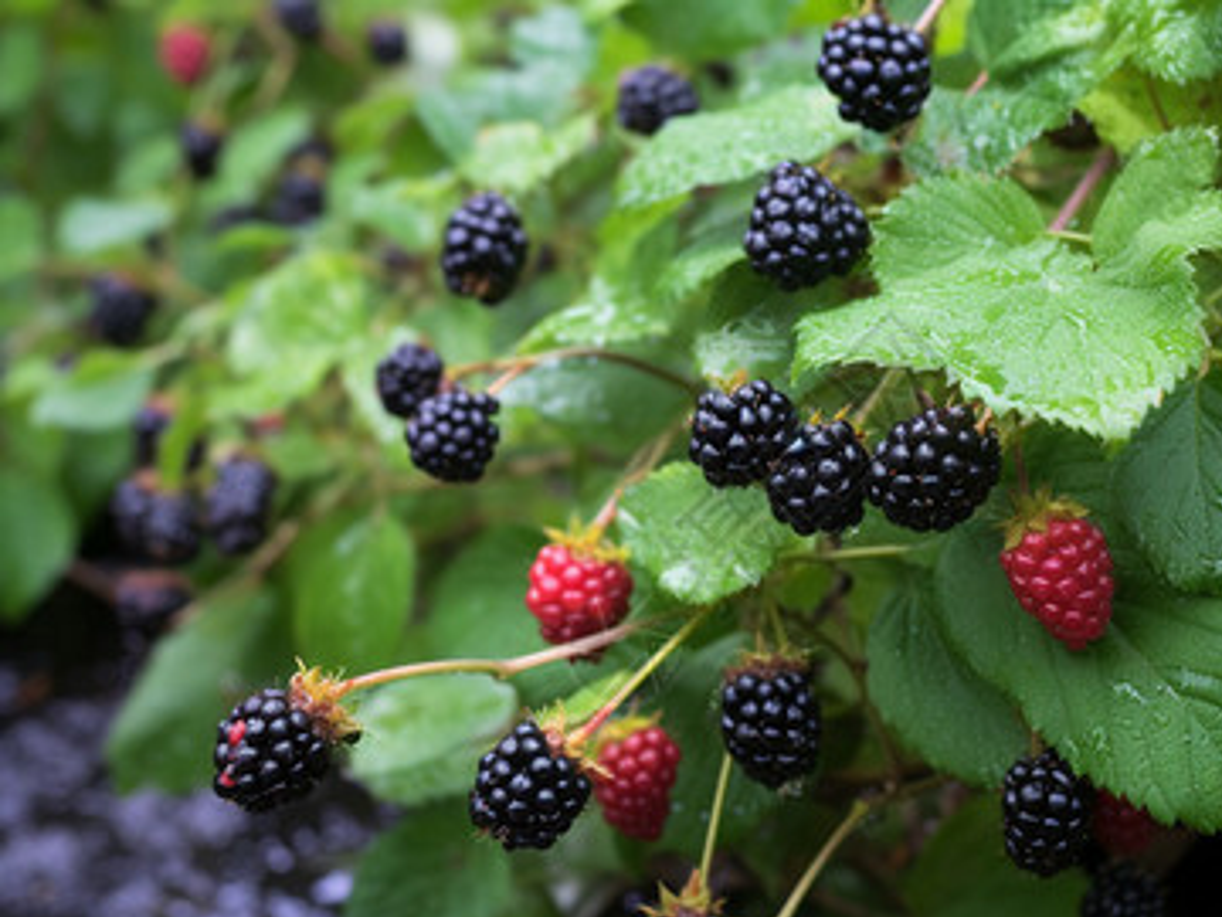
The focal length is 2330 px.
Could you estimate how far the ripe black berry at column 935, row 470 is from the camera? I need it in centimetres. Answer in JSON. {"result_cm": 37.9}
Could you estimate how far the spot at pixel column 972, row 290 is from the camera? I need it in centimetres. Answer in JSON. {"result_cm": 39.4}
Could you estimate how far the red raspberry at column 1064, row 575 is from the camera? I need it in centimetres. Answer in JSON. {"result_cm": 39.4}
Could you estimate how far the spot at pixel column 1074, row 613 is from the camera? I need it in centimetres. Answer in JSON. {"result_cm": 39.7}
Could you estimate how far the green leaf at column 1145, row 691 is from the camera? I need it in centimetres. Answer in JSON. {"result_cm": 40.4}
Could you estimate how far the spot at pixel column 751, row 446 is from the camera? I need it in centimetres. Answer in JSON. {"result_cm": 39.9}
